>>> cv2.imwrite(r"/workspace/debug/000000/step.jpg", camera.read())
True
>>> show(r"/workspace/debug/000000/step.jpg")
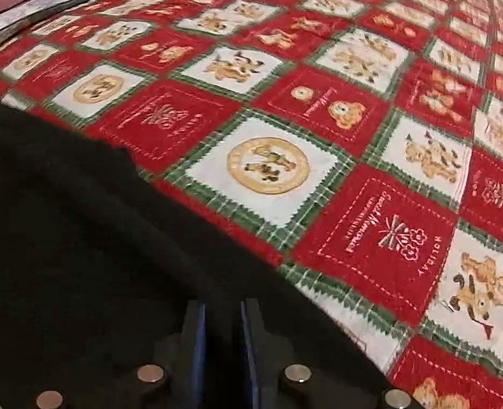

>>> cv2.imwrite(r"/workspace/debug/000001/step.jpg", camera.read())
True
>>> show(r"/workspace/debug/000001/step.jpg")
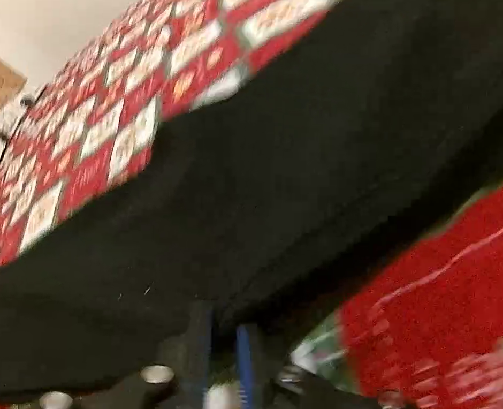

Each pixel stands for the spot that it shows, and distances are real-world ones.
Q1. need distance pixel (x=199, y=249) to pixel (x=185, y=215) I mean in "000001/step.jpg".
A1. 2.1 cm.

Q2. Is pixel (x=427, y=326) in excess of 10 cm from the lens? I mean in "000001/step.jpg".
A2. No.

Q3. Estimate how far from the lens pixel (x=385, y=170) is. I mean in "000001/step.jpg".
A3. 10.1 cm.

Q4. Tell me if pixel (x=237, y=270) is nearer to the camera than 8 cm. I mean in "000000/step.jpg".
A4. No.

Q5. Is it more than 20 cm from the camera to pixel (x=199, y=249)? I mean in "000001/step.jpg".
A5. No.

